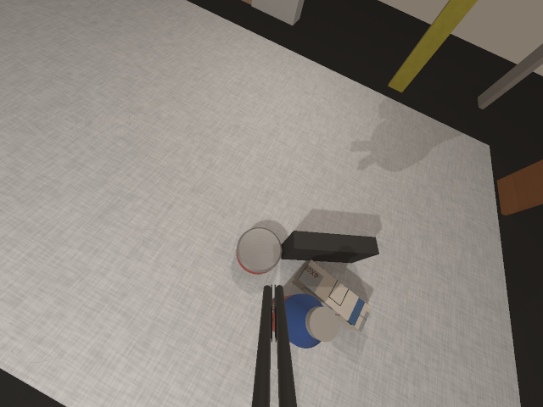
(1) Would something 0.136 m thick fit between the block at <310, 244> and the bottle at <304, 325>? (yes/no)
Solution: No
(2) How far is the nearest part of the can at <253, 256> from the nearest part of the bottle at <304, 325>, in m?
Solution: 0.046
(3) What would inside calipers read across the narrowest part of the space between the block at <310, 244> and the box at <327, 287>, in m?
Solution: 0.006
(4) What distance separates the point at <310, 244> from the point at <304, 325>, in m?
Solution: 0.140
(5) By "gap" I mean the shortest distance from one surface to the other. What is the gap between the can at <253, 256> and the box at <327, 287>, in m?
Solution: 0.044
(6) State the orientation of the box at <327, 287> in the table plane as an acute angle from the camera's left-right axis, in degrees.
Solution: 37
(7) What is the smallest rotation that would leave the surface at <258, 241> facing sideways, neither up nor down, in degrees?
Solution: 90
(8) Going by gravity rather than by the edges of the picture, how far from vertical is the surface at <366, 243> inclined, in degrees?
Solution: 90
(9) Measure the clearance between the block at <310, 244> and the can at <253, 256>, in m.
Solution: 0.006
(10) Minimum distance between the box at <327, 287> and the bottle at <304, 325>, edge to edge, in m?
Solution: 0.027
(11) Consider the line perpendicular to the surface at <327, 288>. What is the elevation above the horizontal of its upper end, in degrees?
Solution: 90
